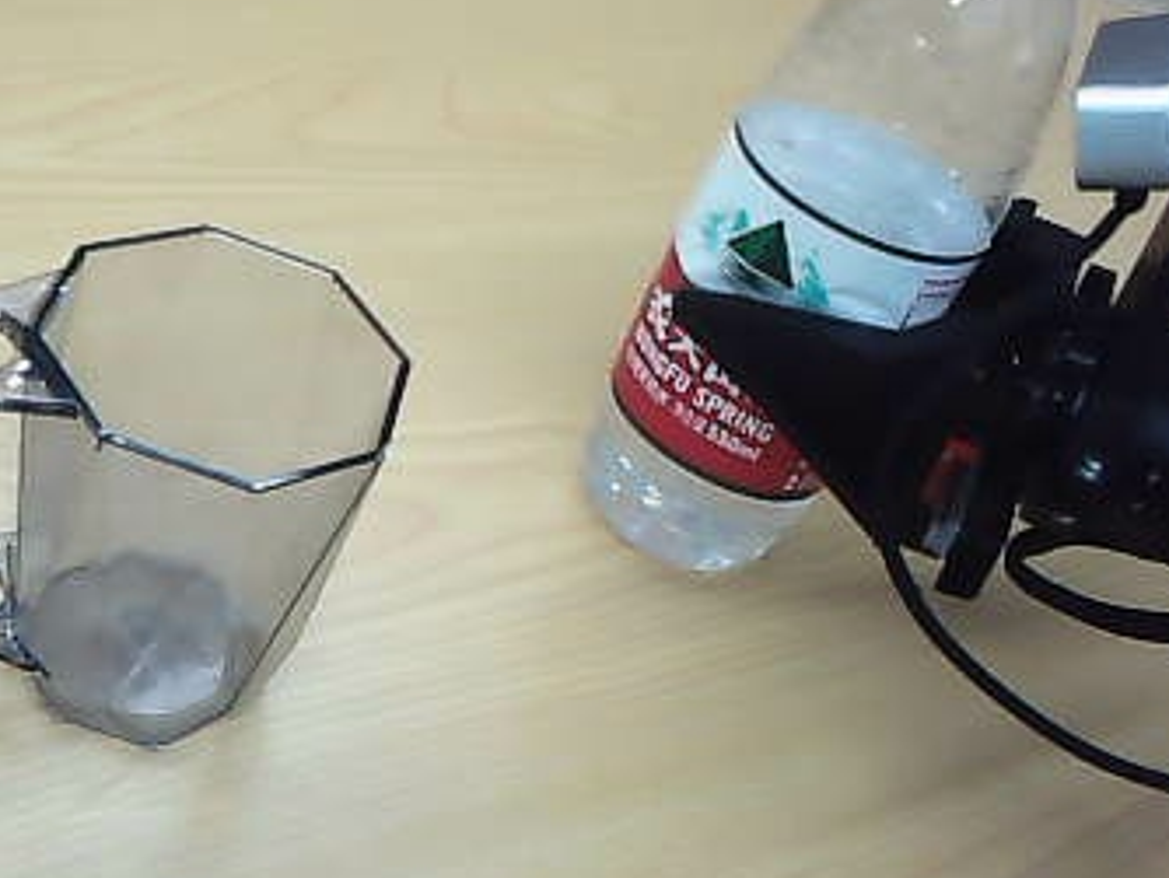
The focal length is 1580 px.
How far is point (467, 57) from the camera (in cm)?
66.6
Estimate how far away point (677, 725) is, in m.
0.437
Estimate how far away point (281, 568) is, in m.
0.340
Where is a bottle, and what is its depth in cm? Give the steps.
Position in the image: (852, 194)
Edges: (757, 97), (981, 246)
Apparent size = sqrt((981 - 757)**2 + (246 - 97)**2) = 269 px
True size ~ 6.6 cm
Distance from the camera = focal length * true size / apparent size = 1580 * 6.6 / 269 = 38.8 cm
